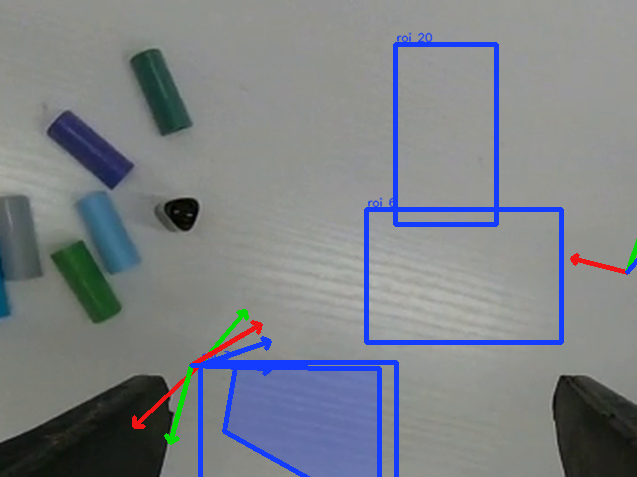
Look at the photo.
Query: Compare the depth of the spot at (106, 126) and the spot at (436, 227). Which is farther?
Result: the spot at (436, 227)
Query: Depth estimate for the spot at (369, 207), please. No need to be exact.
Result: 31 cm
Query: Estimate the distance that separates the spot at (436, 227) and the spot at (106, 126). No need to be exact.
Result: 14 cm
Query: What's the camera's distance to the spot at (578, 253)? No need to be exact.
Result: 35 cm
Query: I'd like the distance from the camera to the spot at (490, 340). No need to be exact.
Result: 33 cm
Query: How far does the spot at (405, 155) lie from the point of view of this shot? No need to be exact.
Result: 32 cm
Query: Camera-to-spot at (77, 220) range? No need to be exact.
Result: 27 cm
